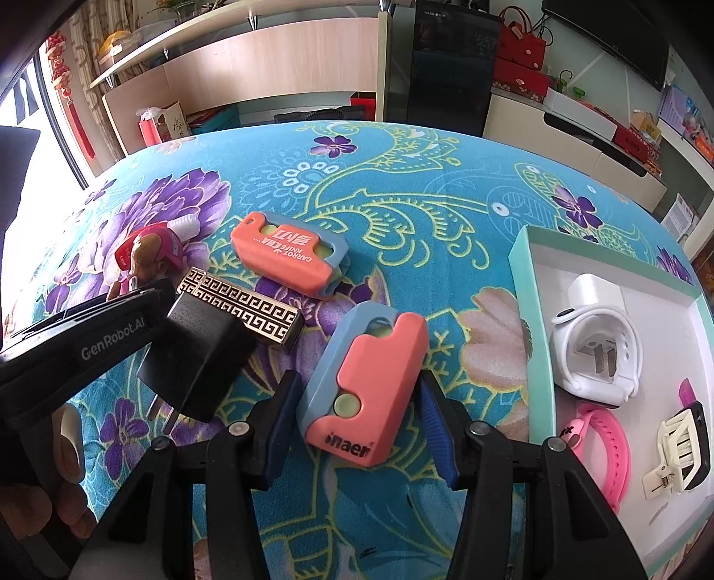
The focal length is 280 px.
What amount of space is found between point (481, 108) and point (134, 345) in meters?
1.24

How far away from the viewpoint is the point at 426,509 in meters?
0.09

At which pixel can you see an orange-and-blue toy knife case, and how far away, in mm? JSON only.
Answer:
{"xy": [292, 254], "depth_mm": 138}

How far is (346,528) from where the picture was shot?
8.6cm

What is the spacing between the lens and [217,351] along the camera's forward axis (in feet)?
0.34

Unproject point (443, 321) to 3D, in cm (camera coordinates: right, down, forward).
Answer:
(4.6, 0.8, 13.7)

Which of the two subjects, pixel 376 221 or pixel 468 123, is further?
pixel 468 123

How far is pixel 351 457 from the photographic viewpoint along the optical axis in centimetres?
9.2

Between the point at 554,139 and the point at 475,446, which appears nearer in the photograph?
the point at 475,446

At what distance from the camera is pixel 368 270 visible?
156 mm

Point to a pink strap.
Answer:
(607,442)

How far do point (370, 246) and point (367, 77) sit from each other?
1.25 m

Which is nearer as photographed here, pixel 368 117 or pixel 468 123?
pixel 468 123

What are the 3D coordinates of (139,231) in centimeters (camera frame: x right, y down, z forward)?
(-16.4, -5.7, 15.3)

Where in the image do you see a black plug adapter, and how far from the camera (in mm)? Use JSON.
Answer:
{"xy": [201, 357], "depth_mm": 102}

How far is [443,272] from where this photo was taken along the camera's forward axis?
154mm

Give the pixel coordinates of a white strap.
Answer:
(631, 336)

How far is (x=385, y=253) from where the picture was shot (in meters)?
0.16

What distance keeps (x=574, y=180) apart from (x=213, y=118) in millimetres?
1573

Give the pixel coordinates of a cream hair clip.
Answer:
[678, 451]

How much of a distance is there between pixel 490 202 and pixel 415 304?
0.12 meters

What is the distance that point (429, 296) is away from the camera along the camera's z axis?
0.15 metres
